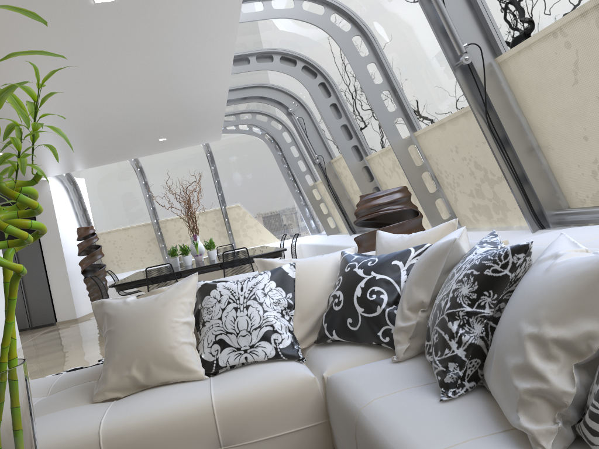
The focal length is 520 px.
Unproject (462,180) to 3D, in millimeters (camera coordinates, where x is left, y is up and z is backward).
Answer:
(-1455, 389, -4632)

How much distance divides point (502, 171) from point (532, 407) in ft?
8.51

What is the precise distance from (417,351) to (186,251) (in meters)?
6.59

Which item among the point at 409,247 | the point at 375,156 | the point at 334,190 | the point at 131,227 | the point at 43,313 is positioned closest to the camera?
the point at 409,247

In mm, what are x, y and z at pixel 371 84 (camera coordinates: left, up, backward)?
(-693, 1355, -5016)

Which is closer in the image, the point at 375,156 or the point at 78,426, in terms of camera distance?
the point at 78,426

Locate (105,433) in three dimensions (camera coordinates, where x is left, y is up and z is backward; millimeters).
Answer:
(782, -841, -2086)

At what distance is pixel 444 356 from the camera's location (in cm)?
168

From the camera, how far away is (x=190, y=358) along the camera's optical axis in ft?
8.08

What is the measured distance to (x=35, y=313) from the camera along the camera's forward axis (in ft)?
34.5

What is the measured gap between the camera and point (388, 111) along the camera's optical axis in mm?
5040

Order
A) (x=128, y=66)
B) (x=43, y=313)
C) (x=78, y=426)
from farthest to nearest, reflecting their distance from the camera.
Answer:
(x=43, y=313) → (x=128, y=66) → (x=78, y=426)

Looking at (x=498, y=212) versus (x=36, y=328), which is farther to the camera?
(x=36, y=328)

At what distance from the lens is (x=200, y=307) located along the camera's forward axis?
8.82 feet

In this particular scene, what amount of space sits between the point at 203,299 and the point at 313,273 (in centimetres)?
60

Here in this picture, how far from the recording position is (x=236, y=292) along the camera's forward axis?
2.63 meters

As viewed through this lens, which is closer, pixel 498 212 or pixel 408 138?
pixel 498 212

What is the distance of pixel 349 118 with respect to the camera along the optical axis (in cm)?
651

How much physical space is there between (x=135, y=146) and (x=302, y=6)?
488cm

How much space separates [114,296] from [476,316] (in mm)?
10889

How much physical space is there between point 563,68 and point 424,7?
102 centimetres

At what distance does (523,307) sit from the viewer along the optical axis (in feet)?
4.54

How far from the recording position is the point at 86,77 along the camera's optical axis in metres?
5.07
